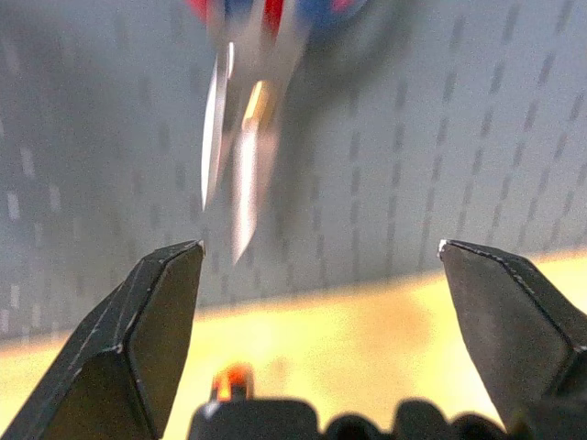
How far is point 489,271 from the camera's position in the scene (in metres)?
0.083

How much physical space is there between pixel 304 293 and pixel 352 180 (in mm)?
106

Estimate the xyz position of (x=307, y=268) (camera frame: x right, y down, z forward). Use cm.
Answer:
(1.0, 3.4, 26.4)

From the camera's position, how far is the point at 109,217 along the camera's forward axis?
0.219 metres

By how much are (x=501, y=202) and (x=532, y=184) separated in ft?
0.067

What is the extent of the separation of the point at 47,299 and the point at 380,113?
268 mm

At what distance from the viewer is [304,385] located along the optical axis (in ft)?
0.752

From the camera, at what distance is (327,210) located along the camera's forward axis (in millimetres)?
229

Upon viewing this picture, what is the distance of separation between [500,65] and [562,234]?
0.150 metres

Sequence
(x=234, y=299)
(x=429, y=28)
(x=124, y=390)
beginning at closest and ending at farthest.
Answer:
(x=124, y=390)
(x=429, y=28)
(x=234, y=299)

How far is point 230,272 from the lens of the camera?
26.2cm

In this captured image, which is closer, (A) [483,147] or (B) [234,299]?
(A) [483,147]

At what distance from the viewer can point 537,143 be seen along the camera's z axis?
0.206 metres

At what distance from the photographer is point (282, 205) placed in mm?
223

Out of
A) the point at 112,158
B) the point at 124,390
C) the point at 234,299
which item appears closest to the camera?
the point at 124,390

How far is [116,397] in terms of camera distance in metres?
0.061

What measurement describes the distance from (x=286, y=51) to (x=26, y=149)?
0.471 ft

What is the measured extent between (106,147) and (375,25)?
0.145m

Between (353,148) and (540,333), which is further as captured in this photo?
(353,148)

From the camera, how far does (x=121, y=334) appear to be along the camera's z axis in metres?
0.062

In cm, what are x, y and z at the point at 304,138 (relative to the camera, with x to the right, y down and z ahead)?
(0.6, -4.4, 19.2)

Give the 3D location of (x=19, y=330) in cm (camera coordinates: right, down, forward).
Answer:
(-22.1, 8.8, 28.9)
